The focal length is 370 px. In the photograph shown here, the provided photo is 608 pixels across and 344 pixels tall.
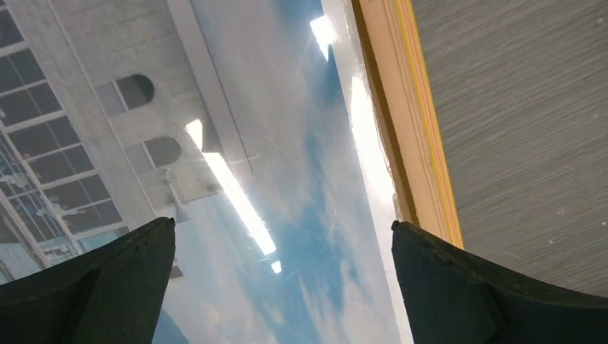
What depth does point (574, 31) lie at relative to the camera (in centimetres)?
20.1

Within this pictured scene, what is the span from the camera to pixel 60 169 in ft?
0.72

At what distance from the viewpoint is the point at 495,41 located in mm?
199

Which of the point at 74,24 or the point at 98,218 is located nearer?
the point at 74,24

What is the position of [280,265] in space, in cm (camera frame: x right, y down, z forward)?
(-1.5, 6.1, 24.1)

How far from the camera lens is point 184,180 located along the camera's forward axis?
218 millimetres

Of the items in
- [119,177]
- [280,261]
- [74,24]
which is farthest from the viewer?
[280,261]

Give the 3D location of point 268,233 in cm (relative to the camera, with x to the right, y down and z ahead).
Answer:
(-2.3, 3.9, 23.3)

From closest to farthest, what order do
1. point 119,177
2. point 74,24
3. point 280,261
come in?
point 74,24
point 119,177
point 280,261

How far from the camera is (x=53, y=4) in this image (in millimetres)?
190

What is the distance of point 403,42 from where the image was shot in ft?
0.63

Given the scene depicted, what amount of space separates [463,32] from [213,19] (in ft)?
0.43

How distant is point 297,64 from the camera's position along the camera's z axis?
203 millimetres

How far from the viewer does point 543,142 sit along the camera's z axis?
0.22m

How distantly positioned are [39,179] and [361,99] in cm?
20.4

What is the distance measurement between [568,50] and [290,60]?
5.91 inches

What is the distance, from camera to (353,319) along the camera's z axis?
0.26m

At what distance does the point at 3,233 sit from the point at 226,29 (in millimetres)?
198

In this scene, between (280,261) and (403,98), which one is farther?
(280,261)

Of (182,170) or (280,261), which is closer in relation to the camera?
(182,170)

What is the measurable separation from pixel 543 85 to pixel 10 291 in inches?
9.79

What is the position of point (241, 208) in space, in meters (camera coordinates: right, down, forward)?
(-0.039, 0.023, 0.226)

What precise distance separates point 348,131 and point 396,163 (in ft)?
0.11
